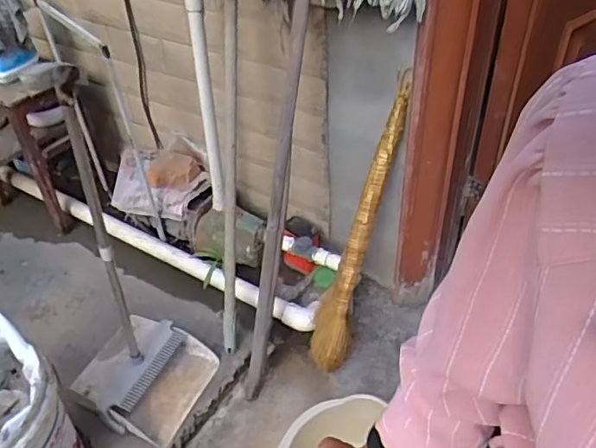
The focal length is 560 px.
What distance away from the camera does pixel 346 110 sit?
1231 mm

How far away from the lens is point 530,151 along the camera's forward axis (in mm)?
230

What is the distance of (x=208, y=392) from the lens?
127.7cm

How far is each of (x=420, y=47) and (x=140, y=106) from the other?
886mm

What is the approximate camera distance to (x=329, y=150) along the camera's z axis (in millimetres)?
1323

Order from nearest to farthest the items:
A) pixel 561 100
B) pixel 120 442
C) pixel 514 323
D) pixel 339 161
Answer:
pixel 561 100, pixel 514 323, pixel 120 442, pixel 339 161

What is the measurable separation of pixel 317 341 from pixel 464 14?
739mm

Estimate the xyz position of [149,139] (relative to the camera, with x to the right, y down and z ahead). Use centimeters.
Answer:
(-43.4, -24.7, 165.1)

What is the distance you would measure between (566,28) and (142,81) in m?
1.075

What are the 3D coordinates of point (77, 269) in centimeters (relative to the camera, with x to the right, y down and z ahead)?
(-61.7, 12.7, 157.6)

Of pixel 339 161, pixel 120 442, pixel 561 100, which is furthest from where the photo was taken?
pixel 339 161

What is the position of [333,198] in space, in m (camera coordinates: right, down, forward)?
(0.091, -0.064, 1.424)

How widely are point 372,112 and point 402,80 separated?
0.422 feet

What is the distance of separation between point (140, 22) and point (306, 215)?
650 millimetres

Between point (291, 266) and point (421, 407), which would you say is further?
point (291, 266)

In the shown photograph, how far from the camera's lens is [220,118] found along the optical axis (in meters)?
1.465

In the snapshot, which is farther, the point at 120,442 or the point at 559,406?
the point at 120,442

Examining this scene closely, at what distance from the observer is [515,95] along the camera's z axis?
1287mm

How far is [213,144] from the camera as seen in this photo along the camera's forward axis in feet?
4.603

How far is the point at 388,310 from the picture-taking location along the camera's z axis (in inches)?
59.07

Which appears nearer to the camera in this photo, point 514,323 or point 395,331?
point 514,323

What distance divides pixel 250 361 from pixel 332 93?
0.645m

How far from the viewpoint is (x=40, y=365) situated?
973mm
